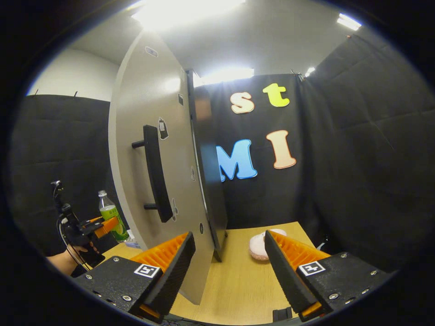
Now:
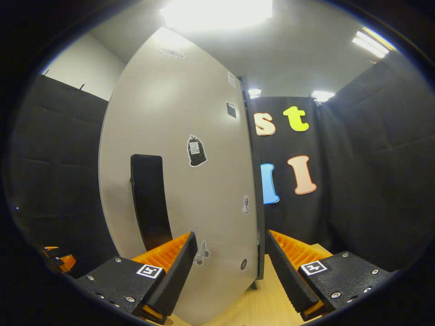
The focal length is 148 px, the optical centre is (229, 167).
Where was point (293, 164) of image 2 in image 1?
[272, 139]
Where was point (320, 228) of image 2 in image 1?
[303, 205]
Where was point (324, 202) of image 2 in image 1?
[305, 176]
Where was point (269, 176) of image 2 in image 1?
[246, 151]
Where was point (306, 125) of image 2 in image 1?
[286, 100]
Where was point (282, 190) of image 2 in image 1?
[260, 165]
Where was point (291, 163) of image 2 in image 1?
[270, 138]
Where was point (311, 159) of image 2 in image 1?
[291, 134]
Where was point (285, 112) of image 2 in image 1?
[264, 90]
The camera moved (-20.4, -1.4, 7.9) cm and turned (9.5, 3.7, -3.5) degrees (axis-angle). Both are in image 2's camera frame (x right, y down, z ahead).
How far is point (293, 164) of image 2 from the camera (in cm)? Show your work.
Same point in image 1: (272, 139)
Lens distortion: too large to triangulate
Estimated depth ≈ 96.2 cm
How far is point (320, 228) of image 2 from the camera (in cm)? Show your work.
Same point in image 1: (303, 205)
Lens distortion: too large to triangulate
Estimated depth ≈ 80.9 cm
